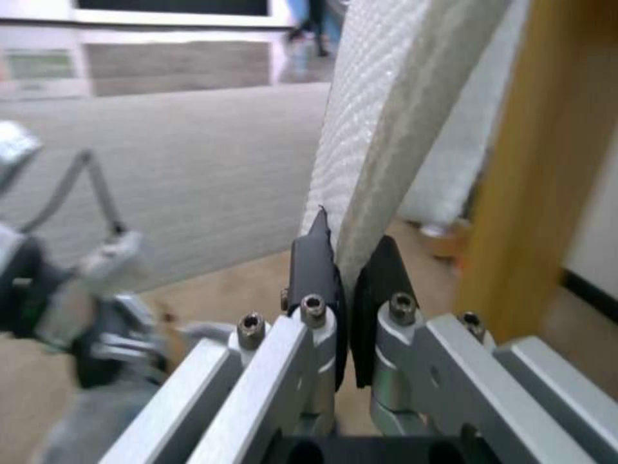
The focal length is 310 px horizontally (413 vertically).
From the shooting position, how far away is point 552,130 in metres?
0.475

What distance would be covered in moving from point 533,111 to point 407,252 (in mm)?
671

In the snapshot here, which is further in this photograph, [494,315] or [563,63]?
[494,315]

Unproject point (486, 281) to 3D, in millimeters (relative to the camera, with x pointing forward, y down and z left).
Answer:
(559, 67, -319)

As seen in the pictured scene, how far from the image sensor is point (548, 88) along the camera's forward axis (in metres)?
0.434

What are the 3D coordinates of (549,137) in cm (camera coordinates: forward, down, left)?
(47.8, -11.0, -37.1)

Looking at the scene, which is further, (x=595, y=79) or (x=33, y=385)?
(x=33, y=385)

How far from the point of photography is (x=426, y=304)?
2.975ft

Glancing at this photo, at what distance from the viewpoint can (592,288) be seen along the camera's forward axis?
3.037 feet

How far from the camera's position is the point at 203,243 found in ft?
3.660

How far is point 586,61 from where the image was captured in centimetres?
45.1

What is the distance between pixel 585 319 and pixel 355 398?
0.712m

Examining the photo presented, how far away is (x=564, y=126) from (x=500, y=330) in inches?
12.70

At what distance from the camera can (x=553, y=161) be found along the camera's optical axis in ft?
1.668

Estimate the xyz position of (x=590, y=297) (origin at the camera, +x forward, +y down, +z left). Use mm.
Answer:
(930, 148, -845)

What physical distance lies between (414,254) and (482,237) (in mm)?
552

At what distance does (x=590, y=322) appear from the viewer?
869mm

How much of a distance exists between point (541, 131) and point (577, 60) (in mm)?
82

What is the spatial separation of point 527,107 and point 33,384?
0.965 m

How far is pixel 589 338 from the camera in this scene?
82.7cm

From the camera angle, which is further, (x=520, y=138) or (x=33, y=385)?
(x=33, y=385)
